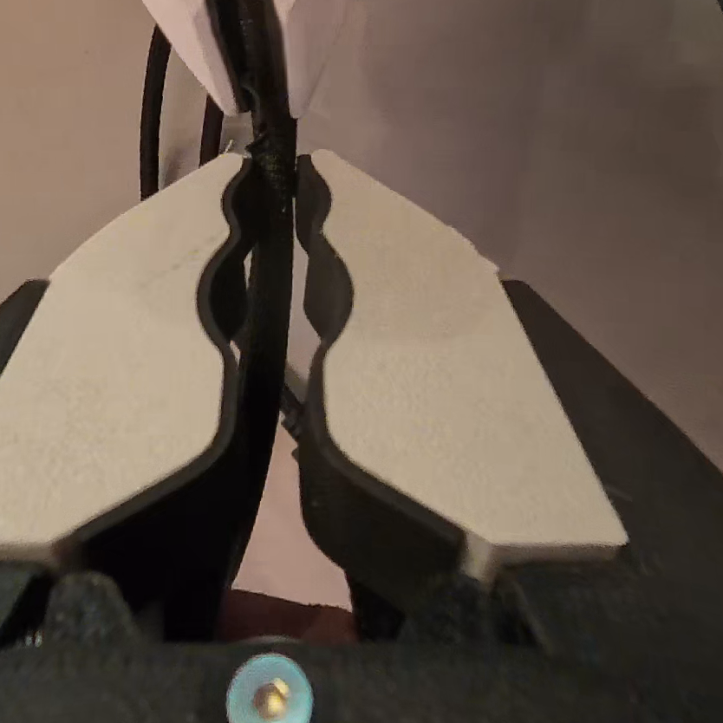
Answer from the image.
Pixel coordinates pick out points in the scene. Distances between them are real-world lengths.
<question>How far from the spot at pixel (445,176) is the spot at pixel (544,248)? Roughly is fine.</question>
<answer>4 centimeters</answer>
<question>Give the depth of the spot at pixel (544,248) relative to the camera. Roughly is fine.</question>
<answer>23 centimeters</answer>
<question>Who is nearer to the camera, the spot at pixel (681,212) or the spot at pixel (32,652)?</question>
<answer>the spot at pixel (32,652)</answer>
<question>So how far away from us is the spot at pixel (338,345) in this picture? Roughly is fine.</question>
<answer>8 centimeters</answer>
